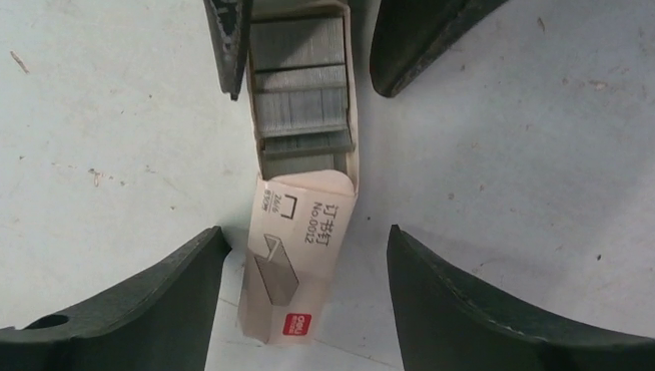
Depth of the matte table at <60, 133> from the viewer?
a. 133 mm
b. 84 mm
a.
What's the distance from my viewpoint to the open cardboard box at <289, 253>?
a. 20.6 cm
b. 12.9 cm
b.
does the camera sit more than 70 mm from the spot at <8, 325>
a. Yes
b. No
a.
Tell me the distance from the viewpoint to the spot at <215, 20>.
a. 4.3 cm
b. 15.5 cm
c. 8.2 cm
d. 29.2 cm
c.
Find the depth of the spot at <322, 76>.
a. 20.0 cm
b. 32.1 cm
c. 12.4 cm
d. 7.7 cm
c.
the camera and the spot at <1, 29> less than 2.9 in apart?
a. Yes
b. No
b.
